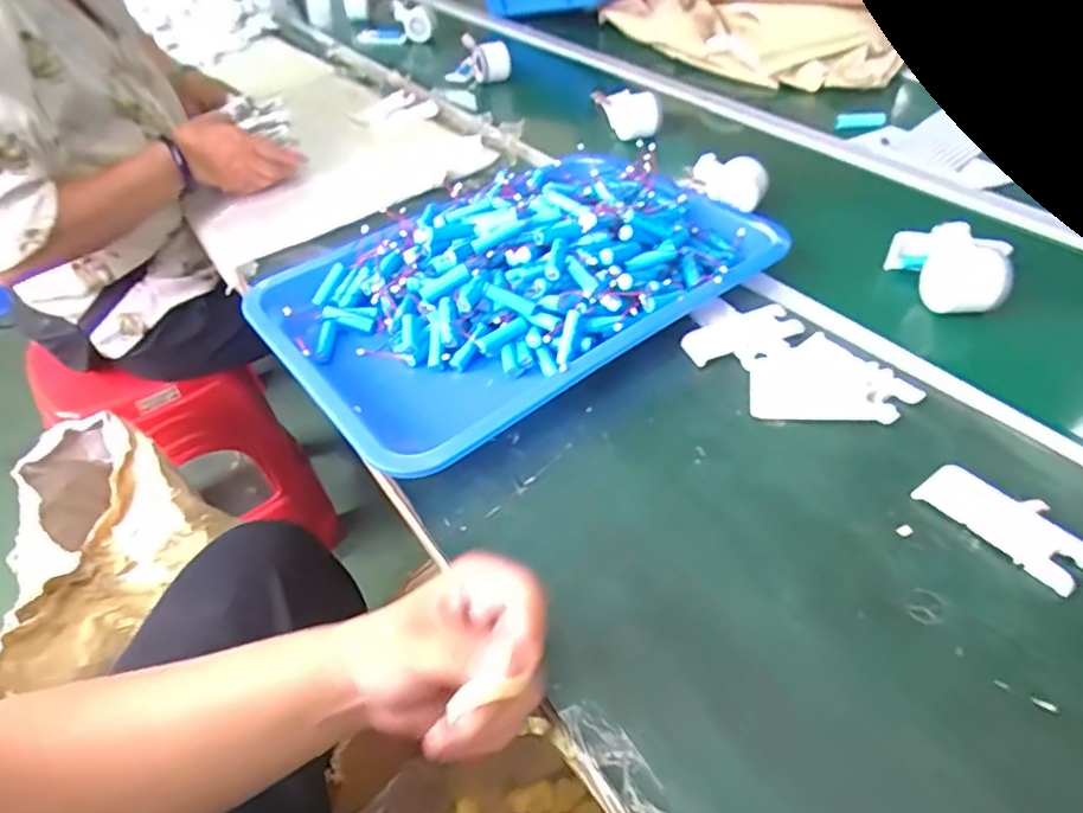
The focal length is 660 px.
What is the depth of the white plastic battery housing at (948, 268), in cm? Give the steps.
Edge pixels: (883, 268), (1014, 268)
True size ≈ 12.5 cm
Size in the image = 1014 - 883 = 131 px
Depth = focal length * true size / size in the image = 660 * 12.5 / 131 = 63.0 cm
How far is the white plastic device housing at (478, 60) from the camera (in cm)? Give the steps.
Edge pixels: (446, 74), (511, 73)
True size ≈ 10.6 cm
Size in the image = sqrt((511 - 446)^2 + (74 - 73)^2) = 65 px
Depth = focal length * true size / size in the image = 660 * 10.6 / 65 = 107.6 cm
